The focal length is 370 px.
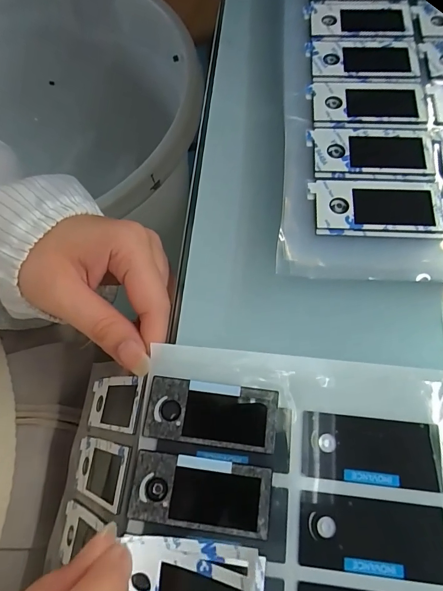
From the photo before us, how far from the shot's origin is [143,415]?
0.174 meters

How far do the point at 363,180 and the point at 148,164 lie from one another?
1.111 ft

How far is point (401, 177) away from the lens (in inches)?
7.24

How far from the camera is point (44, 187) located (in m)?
0.203

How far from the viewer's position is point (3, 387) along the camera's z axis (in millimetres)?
274

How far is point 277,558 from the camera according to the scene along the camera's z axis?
0.152 meters

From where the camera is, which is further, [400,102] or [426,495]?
[400,102]

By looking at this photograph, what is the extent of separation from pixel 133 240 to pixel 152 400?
0.080m

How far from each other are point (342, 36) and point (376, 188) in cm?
10.6

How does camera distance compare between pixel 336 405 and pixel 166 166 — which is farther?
pixel 166 166

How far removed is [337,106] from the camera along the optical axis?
20.2 centimetres

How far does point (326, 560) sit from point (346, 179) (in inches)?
6.74

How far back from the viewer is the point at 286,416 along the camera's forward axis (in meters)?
0.170

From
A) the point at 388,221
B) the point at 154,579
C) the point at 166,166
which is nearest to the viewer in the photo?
the point at 154,579

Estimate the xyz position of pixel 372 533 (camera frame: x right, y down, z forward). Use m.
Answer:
(0.062, 0.099, 0.154)

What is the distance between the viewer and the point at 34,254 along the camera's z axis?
18.8cm

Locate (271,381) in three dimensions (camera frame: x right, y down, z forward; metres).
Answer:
(0.023, 0.041, 0.175)

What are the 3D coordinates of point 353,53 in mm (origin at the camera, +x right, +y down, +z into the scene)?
(76, -140, 215)

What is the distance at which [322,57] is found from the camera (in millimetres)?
216

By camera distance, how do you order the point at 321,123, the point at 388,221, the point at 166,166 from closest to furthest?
1. the point at 388,221
2. the point at 321,123
3. the point at 166,166

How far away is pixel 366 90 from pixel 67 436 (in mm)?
298

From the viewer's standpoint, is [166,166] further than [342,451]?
Yes

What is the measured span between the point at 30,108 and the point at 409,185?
882 mm
